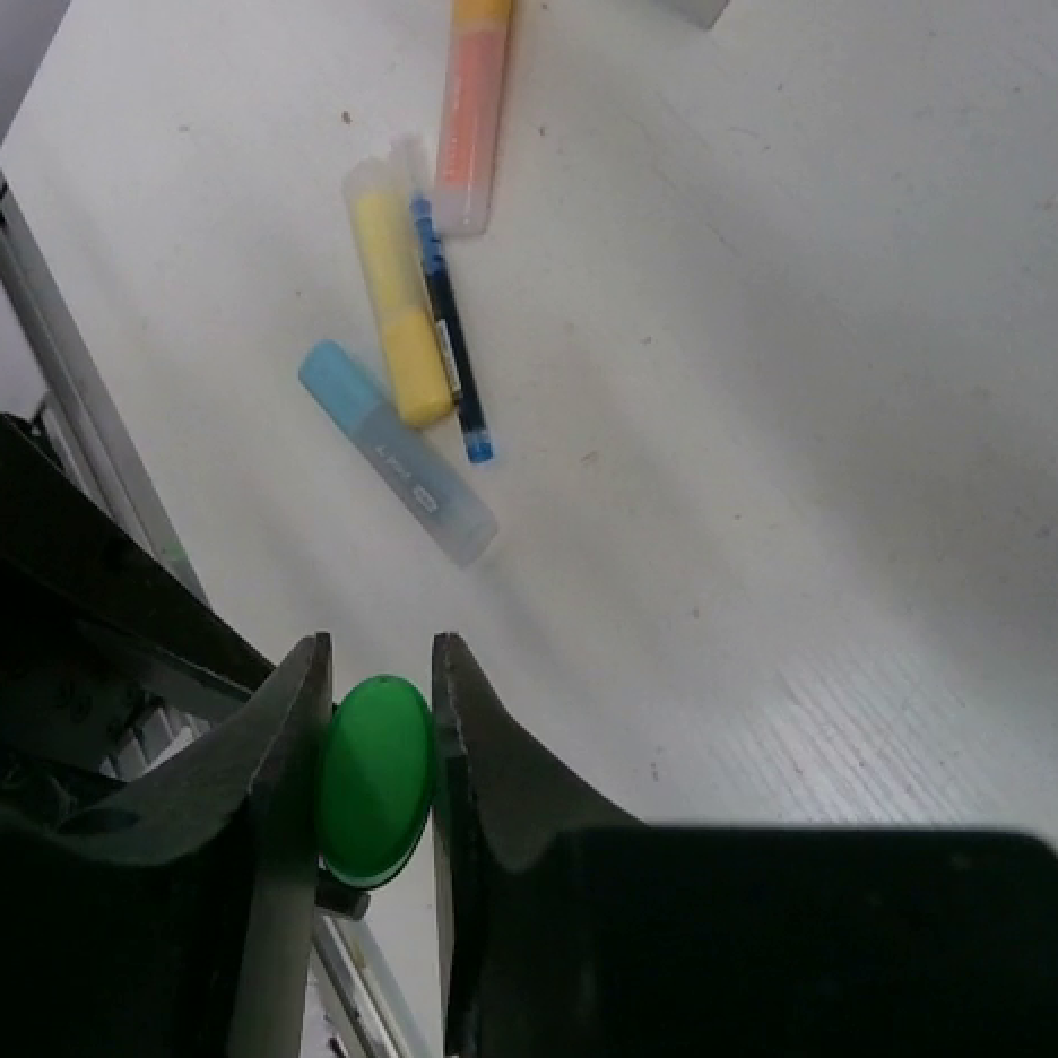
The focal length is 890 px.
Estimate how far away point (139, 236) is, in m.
0.49
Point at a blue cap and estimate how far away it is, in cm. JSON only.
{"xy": [328, 374], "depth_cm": 37.4}
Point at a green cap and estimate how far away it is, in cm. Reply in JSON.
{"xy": [374, 785], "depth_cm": 11.6}
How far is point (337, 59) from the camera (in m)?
0.40
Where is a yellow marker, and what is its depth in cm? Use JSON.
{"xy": [374, 193], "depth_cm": 36.7}
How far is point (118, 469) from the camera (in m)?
0.52
